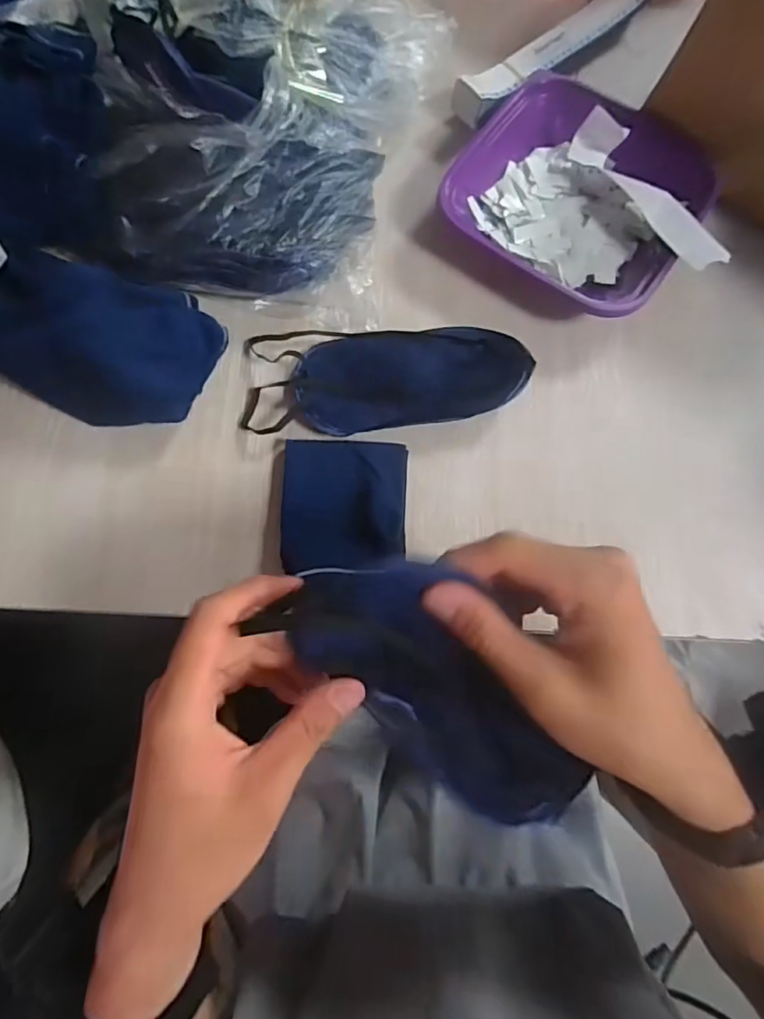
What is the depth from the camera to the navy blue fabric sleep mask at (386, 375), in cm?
40.9
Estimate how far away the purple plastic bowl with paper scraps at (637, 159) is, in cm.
44.5
